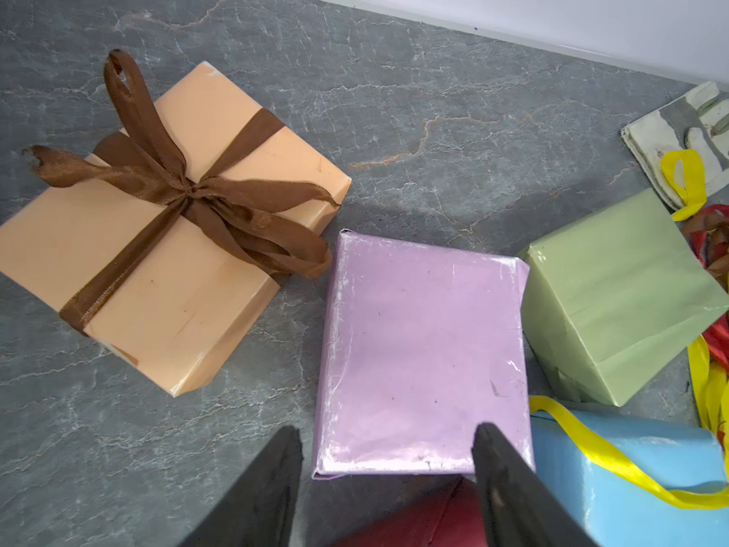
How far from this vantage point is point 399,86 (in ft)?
1.106

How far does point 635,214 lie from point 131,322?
403 millimetres

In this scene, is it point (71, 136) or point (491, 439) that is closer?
point (491, 439)

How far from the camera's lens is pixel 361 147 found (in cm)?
30.8

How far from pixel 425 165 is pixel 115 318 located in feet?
0.915

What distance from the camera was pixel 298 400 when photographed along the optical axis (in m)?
0.243

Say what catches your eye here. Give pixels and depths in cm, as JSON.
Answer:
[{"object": "lilac box", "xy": [418, 349], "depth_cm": 18.7}, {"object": "yellow ribbon", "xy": [611, 455], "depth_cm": 18.9}, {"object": "tan-orange box", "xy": [173, 285], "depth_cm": 18.7}, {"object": "brown bow", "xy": [190, 189], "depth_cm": 19.1}]

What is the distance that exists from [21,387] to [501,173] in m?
0.435

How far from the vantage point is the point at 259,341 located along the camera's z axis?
0.248 meters

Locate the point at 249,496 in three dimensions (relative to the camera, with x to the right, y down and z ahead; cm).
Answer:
(-2.4, 4.5, 6.8)

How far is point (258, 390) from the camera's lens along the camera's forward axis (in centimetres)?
24.0

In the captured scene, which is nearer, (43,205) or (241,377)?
(43,205)

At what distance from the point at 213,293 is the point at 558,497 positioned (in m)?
0.256

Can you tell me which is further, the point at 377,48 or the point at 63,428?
the point at 377,48

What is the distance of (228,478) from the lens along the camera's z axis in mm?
223

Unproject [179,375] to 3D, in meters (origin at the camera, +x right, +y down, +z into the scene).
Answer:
(-0.102, 0.053, 0.178)

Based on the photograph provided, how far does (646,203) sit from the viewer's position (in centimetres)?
28.0

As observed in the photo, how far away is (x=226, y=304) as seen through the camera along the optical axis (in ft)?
0.624
